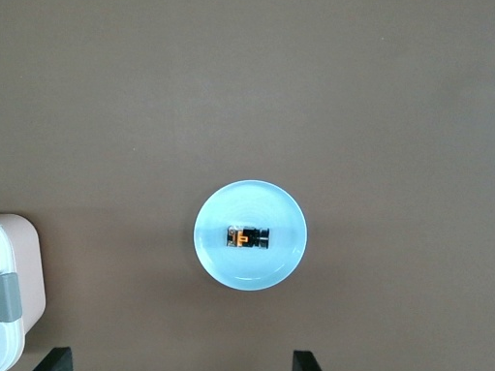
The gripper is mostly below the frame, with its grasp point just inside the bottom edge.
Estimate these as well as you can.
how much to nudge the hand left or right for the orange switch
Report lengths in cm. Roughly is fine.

right 8

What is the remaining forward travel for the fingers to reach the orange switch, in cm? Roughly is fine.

44

